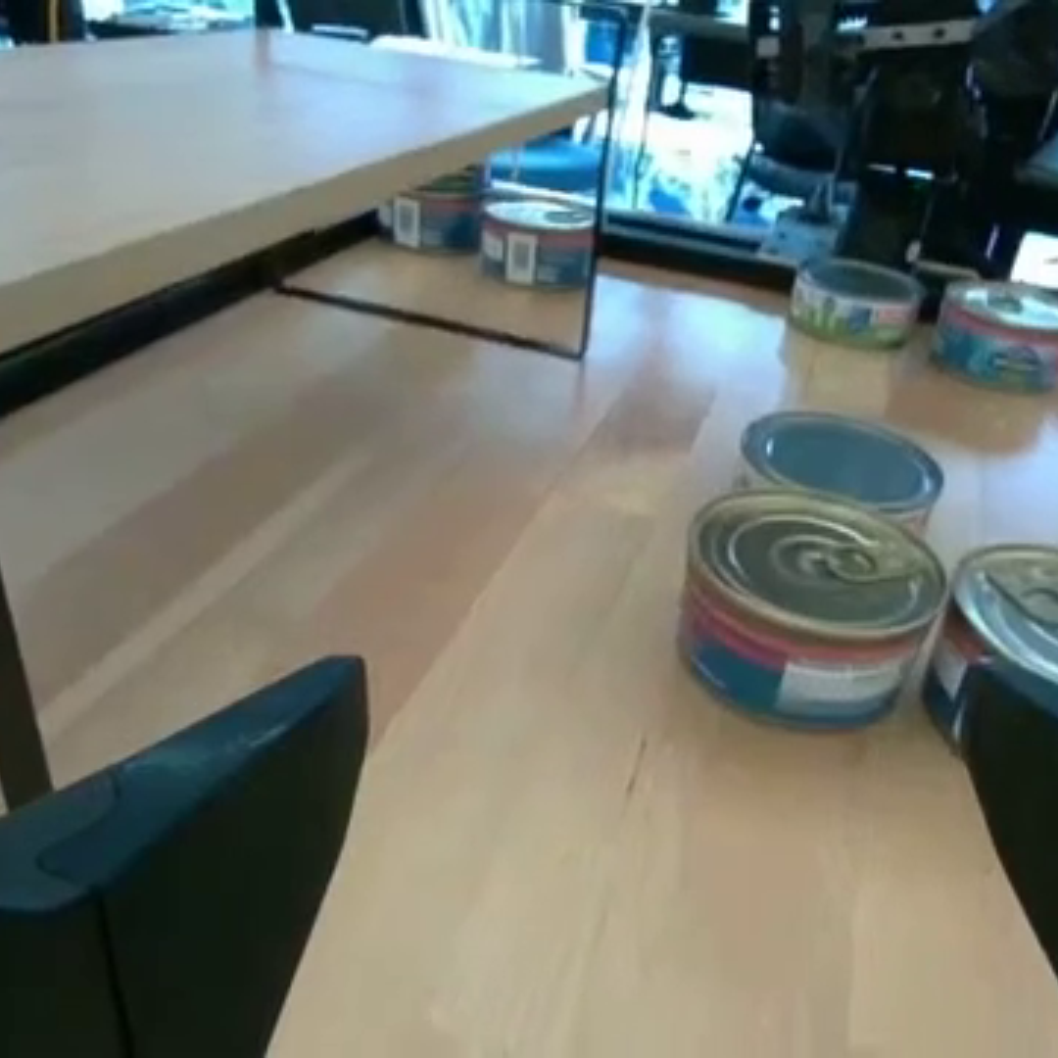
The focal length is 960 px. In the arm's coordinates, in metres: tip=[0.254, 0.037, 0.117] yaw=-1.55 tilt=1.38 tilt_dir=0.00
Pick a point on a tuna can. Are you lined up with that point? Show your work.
Tuna can: pixel (812, 583)
Where the gripper would land if lowered straight down: below the picture
Gap right in the picture ≈ 0.071 m
Gap up in the picture ≈ 0.166 m
Picture right, in the arm's axes = (cos(yaw), sin(yaw)) = (cos(-1.55), sin(-1.55)) = (0.021, -1.000)
Picture up, in the arm's axes = (-sin(yaw), cos(yaw)) = (1.000, 0.021)
Move = gap right × picture right + gap up × picture up = 0.071 × (0.021, -1.000) + 0.166 × (1.000, 0.021) = (0.167, -0.068) m
New position = tip + move = (0.254, 0.037) + (0.167, -0.068) = (0.421, -0.031) m
Distance to move = √(0.167² + (-0.068)²) = 0.180 m
Lined up (within 0.02 m)? 0.180 ≥ 0.02, so no
